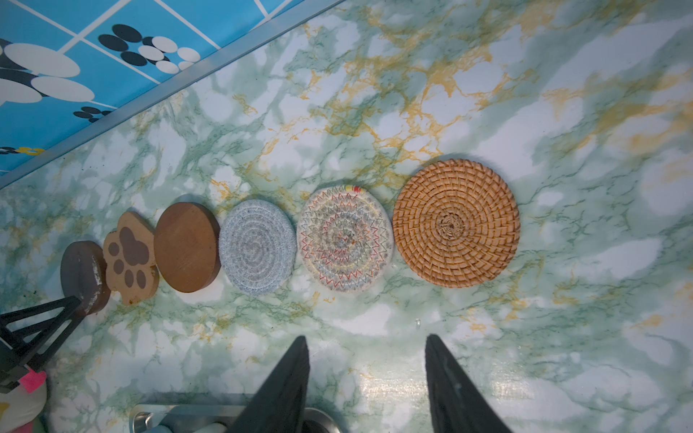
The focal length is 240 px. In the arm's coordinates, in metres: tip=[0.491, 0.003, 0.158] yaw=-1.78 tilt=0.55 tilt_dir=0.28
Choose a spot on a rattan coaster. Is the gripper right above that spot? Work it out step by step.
Rattan coaster: at (456, 223)
Spot straight below the gripper: (402, 272)
Error right in the picture ≈ 0.047 m
Error up in the picture ≈ 0.045 m
Picture right, in the arm's axes = (cos(yaw), sin(yaw)) = (cos(-1.78), sin(-1.78)) = (-0.208, -0.978)
Picture up, in the arm's axes = (-sin(yaw), cos(yaw)) = (0.978, -0.208)
Move = error right × picture right + error up × picture up = 0.047 × (-0.208, -0.978) + 0.045 × (0.978, -0.208) = (0.034, -0.055) m
Goal = tip + move = (0.491, 0.003) + (0.034, -0.055) = (0.525, -0.052) m
Distance to move = √(0.034² + (-0.055)²) = 0.065 m
Lined up (within 0.02 m)? 0.065 ≥ 0.02, so no
